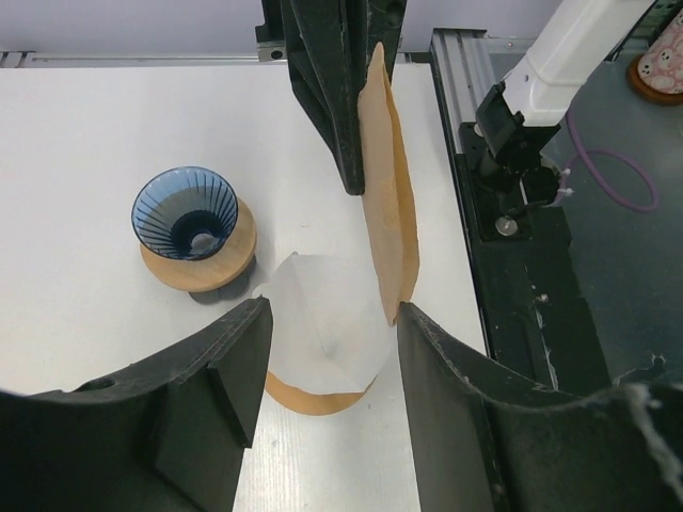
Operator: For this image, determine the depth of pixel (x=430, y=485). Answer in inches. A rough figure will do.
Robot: ~3 inches
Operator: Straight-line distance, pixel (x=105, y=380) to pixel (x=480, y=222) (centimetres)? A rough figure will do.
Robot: ~54 centimetres
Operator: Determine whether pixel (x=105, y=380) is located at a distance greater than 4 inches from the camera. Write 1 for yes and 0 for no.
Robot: 0
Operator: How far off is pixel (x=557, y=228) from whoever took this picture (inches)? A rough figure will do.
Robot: ~22 inches
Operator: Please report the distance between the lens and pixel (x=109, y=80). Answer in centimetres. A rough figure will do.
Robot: ~64 centimetres
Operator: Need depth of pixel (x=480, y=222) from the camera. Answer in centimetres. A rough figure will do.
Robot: ~56 centimetres
